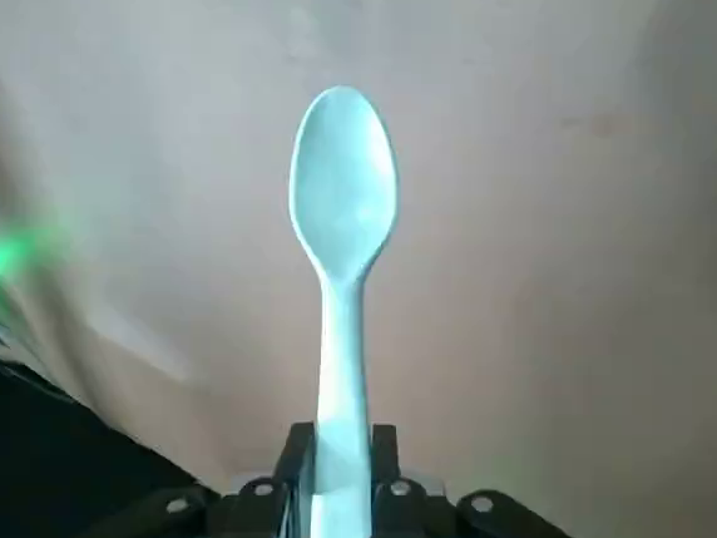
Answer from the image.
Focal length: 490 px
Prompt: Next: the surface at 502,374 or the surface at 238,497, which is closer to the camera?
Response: surface at 238,497

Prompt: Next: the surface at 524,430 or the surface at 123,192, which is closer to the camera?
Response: surface at 524,430

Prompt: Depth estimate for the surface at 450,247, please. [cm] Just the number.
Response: 29.1

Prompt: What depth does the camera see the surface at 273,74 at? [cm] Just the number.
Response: 28.3

